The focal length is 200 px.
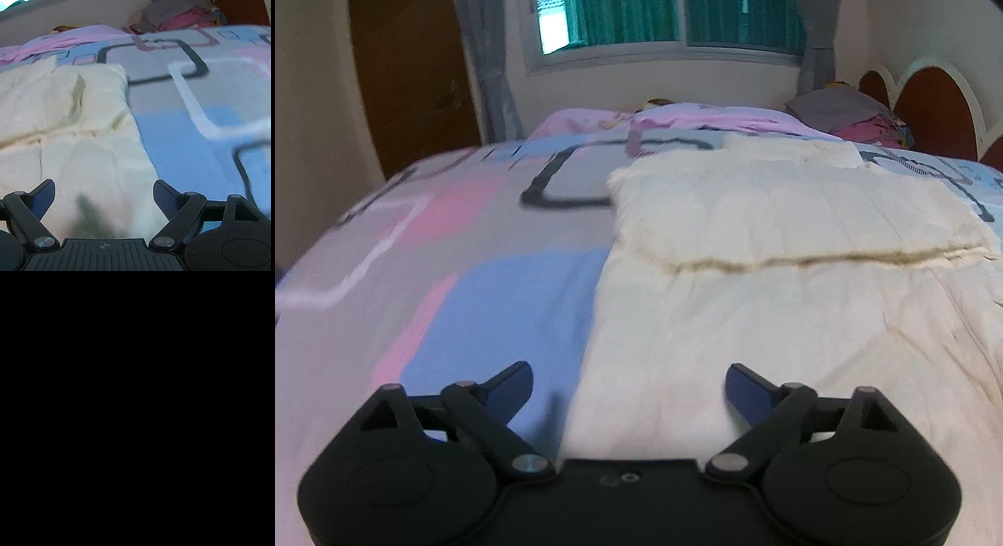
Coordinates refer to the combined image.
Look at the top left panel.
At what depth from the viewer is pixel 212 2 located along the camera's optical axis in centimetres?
125.2

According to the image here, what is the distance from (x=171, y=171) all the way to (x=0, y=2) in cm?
209.7

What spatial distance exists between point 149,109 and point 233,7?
52.89 inches

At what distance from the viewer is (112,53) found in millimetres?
498

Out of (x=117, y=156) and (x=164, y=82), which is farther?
(x=164, y=82)

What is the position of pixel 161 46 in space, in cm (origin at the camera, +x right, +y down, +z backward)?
(7.4, -23.4, -50.1)

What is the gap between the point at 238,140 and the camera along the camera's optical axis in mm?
249

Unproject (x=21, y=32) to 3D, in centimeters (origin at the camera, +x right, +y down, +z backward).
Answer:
(-101.5, -96.0, -147.7)

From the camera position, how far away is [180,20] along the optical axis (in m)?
1.153

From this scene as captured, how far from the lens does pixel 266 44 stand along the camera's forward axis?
1.629 ft

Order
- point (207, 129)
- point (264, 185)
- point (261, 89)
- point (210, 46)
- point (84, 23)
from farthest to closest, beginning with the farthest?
point (84, 23) → point (210, 46) → point (261, 89) → point (207, 129) → point (264, 185)

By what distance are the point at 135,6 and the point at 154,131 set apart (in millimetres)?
1752

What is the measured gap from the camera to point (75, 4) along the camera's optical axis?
57.71 inches

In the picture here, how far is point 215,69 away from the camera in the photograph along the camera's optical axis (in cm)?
38.9

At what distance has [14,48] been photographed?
97.9 cm

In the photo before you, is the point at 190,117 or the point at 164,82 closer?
the point at 190,117

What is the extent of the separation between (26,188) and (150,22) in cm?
146.8
